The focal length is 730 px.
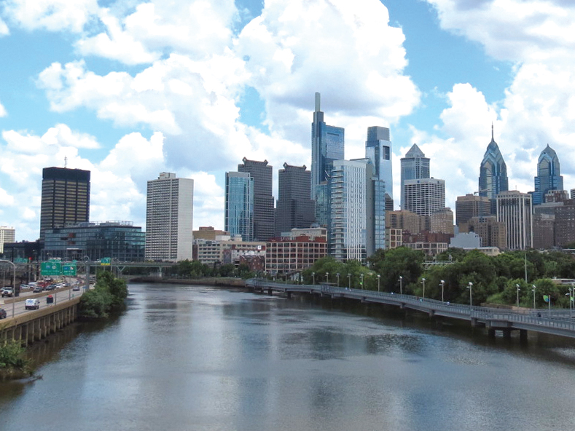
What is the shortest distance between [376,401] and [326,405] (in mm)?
3925

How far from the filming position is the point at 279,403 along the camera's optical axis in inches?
2142

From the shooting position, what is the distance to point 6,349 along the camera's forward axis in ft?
213

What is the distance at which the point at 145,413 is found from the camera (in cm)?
5139

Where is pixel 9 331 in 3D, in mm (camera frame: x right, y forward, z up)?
(-27861, 77500, -11614)

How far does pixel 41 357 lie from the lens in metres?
81.9

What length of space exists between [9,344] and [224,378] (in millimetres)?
19430

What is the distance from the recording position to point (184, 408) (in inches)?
2087

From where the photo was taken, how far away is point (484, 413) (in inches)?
1968

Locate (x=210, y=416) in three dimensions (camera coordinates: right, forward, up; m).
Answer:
(-5.04, 50.35, -13.39)

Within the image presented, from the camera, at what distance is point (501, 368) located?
6967 centimetres

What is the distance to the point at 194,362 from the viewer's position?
7616 centimetres

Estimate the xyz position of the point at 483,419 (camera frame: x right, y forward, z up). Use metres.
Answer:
(12.95, 48.04, -13.41)

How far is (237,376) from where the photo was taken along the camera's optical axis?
67.3 m
